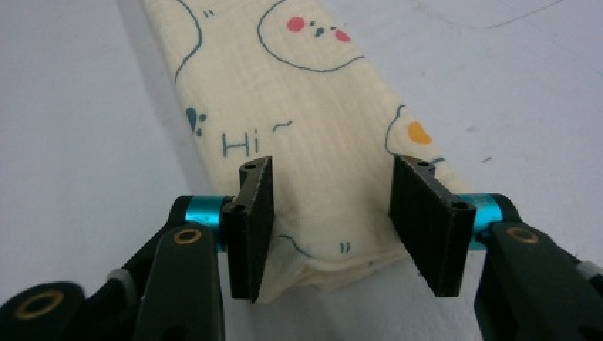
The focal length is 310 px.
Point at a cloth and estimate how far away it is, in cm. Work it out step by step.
Position in the image: (287, 98)
Edge pixels: (203, 158), (384, 85)
Apparent span = √((384 − 203)² + (158 − 85)²) = 195 px
Physical span ≈ 7.6 cm
Depth = focal length × physical span ÷ apparent span = 310 × 7.6 ÷ 195 = 12.1 cm
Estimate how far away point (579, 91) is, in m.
0.133
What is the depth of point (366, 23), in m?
0.161
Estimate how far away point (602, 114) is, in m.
0.127
